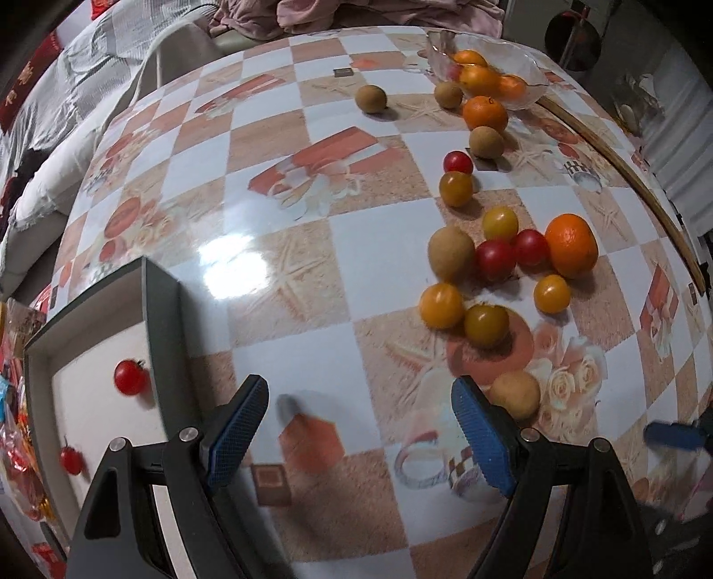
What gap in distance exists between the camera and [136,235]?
6.36 inches

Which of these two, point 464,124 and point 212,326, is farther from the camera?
point 464,124

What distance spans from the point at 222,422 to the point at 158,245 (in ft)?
0.496

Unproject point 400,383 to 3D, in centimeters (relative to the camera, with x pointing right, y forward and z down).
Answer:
(2.0, 12.7, 3.8)

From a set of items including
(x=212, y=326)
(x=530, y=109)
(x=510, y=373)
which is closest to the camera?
(x=510, y=373)

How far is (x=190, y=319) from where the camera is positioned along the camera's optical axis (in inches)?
5.53

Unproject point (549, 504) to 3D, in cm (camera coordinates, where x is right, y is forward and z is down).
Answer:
(11.3, 10.0, 11.8)

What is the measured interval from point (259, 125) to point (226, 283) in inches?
5.74

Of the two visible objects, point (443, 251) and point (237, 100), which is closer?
point (443, 251)

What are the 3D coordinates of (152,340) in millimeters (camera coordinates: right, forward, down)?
(-98, 103, 17)

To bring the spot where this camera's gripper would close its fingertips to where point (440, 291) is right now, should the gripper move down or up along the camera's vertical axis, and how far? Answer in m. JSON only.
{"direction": "up", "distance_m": 0.041}

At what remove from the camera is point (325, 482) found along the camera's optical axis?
11.4 centimetres

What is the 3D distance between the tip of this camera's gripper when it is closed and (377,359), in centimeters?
1.2

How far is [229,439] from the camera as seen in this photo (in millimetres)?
74

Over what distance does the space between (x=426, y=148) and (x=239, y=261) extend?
5.82 inches

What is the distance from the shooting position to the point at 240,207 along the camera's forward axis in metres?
0.161

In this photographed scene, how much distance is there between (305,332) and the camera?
0.136 m

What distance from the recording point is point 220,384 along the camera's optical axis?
129 millimetres

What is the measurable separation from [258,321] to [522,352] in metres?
0.142

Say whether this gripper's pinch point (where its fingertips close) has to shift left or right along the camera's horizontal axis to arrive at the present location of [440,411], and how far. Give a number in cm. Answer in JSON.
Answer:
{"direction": "right", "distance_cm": 4.0}

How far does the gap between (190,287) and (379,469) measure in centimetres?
14.8

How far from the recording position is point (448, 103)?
178mm

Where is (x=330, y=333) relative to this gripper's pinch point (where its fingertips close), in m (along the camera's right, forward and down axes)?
(-0.014, 0.005, -0.020)

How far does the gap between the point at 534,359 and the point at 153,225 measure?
0.273 meters

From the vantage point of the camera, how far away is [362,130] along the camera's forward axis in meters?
0.178

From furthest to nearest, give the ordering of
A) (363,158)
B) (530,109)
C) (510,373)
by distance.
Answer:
(530,109) > (363,158) > (510,373)

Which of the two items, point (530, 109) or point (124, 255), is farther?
point (530, 109)
